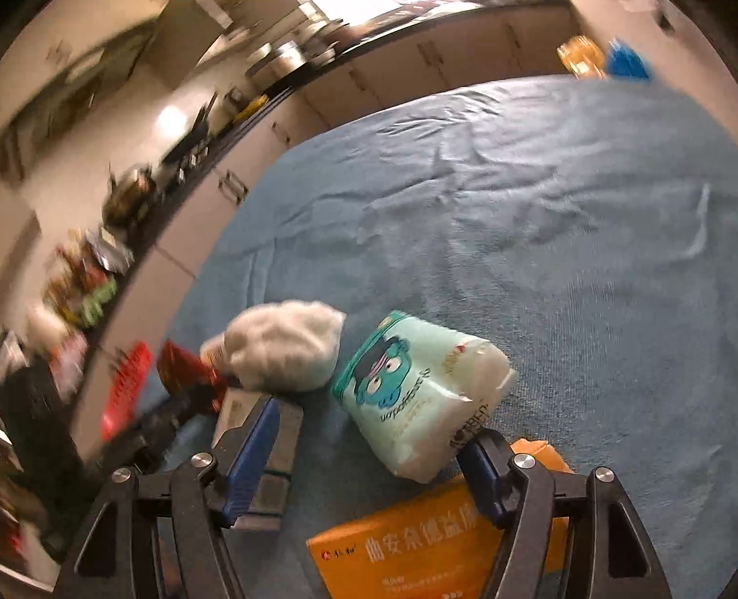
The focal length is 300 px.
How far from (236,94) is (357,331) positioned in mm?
1946

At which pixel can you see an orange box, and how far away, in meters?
[415, 550], 0.075 meters

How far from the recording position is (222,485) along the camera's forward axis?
0.062 metres

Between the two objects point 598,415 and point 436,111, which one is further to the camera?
point 436,111

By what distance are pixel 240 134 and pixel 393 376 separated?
52.38 inches

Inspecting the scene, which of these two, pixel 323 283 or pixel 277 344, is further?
pixel 323 283

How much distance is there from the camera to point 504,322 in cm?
13.5

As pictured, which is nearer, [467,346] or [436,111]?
[467,346]

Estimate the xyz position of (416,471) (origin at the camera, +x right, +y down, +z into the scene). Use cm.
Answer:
(1.5, 5.4, 8.2)

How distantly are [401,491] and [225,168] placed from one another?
4.065ft

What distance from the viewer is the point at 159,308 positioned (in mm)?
811

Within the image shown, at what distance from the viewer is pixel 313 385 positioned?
0.146 metres

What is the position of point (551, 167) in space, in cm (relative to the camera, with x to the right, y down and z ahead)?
(13.4, -9.9, 17.2)

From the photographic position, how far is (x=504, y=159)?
200 millimetres

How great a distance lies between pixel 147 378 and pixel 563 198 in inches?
18.81

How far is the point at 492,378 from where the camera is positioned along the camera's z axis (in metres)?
0.082

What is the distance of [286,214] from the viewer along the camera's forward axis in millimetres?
328

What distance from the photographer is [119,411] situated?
0.381m

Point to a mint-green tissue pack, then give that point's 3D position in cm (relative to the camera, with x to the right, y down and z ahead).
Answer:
[415,390], at (1.5, 3.0, 9.3)
